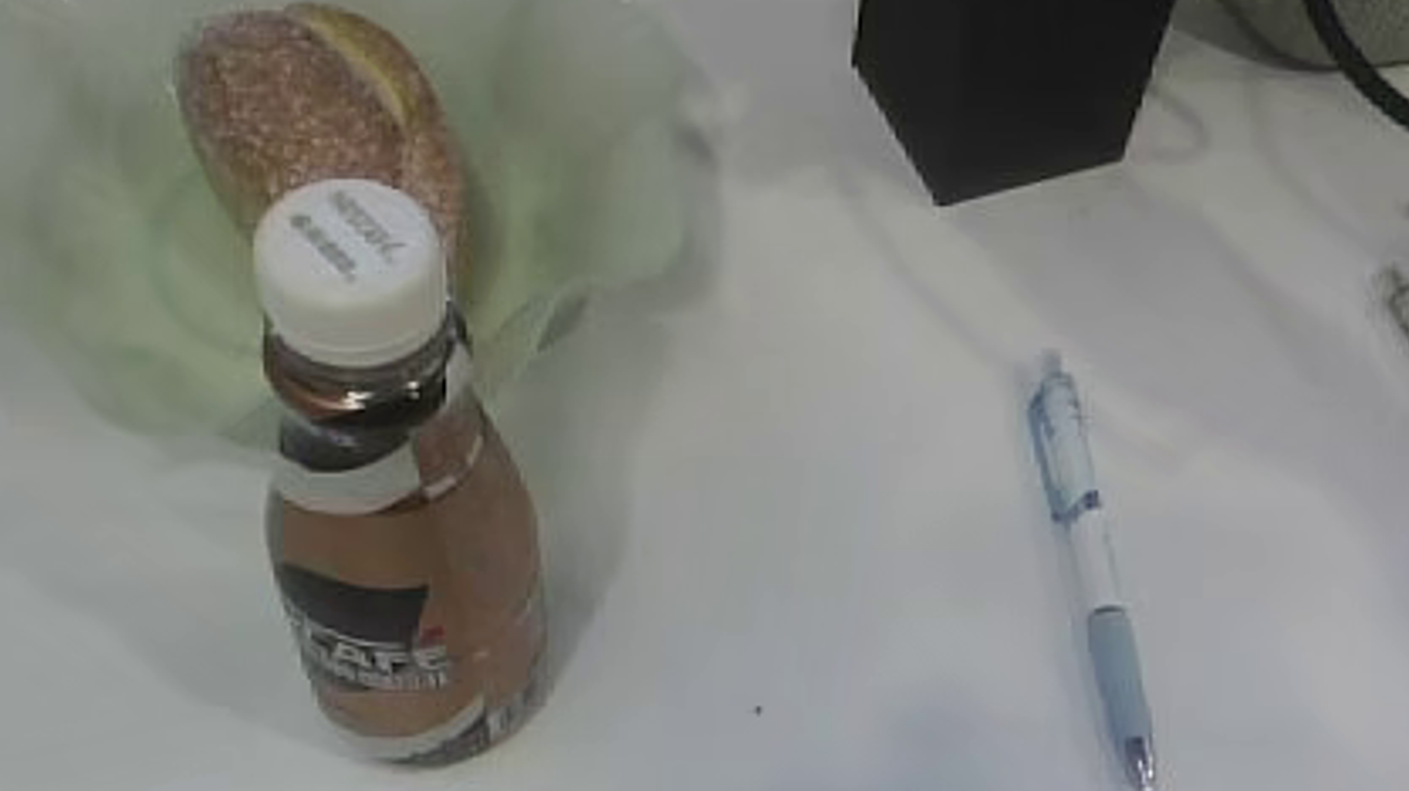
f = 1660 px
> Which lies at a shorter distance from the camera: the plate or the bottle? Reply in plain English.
The bottle is closest.
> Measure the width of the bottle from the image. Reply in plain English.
I'd put it at 0.048 m.
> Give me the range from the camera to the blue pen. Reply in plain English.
It's roughly 0.494 m from the lens.
